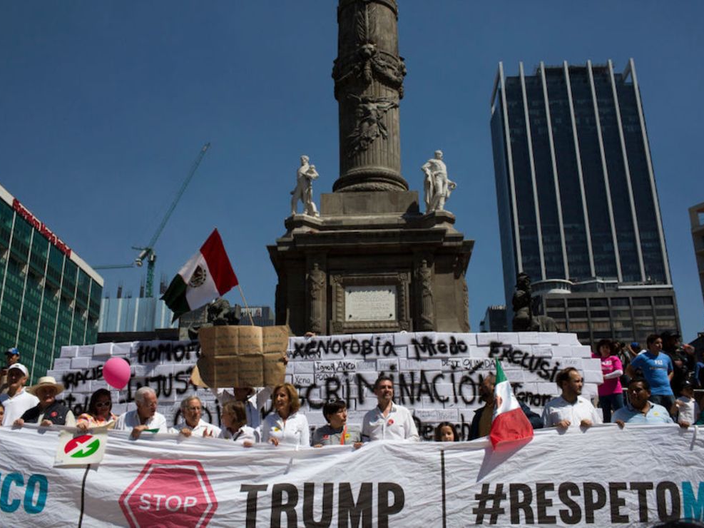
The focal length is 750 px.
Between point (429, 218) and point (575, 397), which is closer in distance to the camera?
point (575, 397)

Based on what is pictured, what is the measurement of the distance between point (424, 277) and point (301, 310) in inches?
138

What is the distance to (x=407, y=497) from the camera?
277 inches

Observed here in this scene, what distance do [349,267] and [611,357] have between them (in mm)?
9419

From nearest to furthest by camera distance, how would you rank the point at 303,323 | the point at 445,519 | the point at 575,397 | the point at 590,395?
the point at 445,519 < the point at 575,397 < the point at 590,395 < the point at 303,323

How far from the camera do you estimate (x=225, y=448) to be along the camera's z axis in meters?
7.39

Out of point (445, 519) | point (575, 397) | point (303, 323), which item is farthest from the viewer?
point (303, 323)

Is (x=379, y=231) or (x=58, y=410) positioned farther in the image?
(x=379, y=231)

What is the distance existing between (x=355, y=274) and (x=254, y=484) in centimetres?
1340

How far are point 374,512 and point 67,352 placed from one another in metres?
8.59

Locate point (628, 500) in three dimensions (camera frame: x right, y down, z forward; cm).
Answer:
(258, 220, 702)

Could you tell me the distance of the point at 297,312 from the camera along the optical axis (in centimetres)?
2072

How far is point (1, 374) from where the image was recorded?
1120cm

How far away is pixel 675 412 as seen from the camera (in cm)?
1003

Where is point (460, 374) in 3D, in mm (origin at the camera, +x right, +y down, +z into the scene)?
(1809, 1850, 12581)

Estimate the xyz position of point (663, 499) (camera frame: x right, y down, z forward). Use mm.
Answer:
(2914, 2204, 7051)

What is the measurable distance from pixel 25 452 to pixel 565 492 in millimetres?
5257

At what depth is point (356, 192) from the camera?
73.9 ft

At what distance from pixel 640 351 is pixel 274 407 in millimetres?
6816

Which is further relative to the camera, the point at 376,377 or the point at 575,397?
the point at 376,377

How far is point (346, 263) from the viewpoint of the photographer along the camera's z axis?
20.6 metres

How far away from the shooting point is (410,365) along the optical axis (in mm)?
12626

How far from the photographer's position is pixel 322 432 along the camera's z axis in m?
8.24
